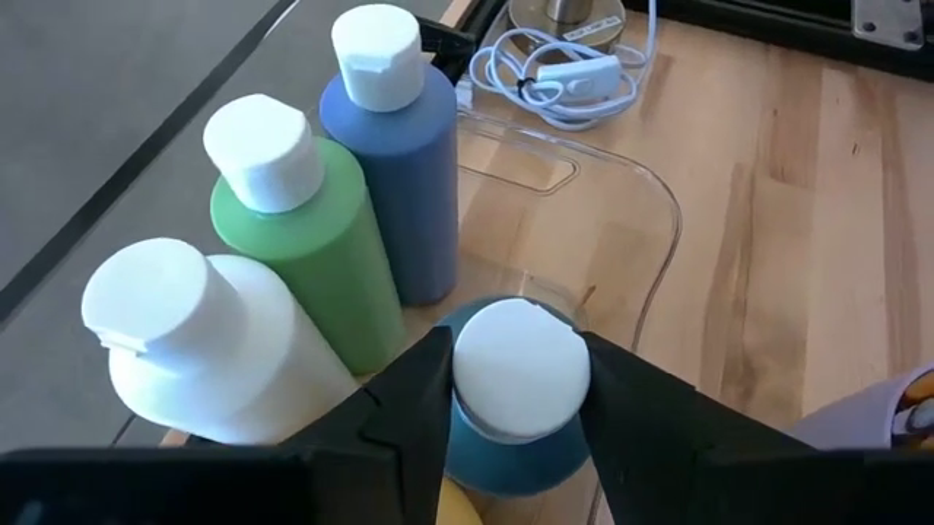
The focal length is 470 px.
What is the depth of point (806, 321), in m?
0.283
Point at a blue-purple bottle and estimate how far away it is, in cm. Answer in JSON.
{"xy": [387, 99], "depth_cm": 15.4}
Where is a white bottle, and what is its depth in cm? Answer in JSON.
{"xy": [228, 372], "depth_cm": 12.1}
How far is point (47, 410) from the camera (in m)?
1.075
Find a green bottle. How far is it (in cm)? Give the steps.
Location: (294, 218)
Edge pixels: (270, 267), (363, 177)
Size in the image = √((363 - 270)² + (267 - 177)²) = 129 px
Real size ≈ 4.1 cm
Distance = focal length × real size / size in the image = 470 × 4.1 / 129 = 14.9 cm
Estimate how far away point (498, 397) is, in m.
0.090
